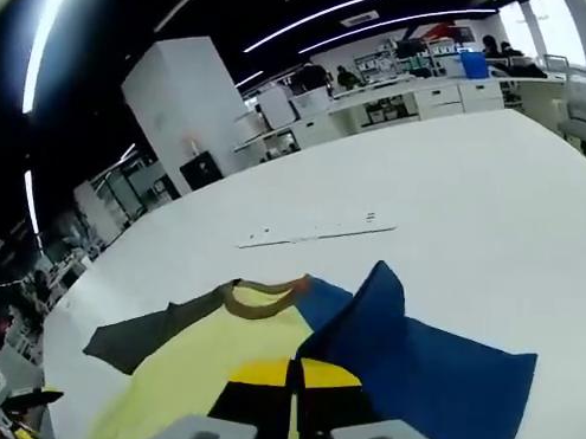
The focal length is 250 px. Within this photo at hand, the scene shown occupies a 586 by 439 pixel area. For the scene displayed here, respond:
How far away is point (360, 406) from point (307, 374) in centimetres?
2.6

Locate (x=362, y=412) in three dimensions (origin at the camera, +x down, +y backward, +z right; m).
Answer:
(0.060, -0.059, 0.022)

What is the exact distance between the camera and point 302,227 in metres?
0.427

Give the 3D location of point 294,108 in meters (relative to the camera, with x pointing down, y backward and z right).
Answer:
(-1.066, -2.220, 0.013)

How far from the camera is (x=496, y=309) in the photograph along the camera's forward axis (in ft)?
0.502

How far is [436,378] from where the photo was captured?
0.134 m

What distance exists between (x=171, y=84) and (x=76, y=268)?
12.814 feet

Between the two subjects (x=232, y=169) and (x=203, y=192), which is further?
(x=232, y=169)

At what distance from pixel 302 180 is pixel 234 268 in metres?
0.330

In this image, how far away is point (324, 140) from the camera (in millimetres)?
2177

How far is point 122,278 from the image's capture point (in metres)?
0.658

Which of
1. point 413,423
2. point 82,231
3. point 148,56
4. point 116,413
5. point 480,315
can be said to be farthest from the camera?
point 82,231

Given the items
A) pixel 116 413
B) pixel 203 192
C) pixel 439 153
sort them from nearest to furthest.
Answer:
pixel 116 413 < pixel 439 153 < pixel 203 192

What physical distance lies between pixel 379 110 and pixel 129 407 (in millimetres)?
5001

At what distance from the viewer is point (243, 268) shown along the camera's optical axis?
39.8 cm

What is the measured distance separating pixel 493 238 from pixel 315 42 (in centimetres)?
659.1

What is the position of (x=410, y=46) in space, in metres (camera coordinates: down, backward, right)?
(-3.927, -4.142, 2.589)

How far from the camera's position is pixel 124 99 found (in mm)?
2748

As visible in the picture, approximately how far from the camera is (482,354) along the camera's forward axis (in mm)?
129

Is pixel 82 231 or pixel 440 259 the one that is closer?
pixel 440 259

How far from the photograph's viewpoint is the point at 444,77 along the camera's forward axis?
1.975 metres

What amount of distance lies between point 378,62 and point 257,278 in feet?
21.345

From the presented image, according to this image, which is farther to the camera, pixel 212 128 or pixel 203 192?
pixel 212 128
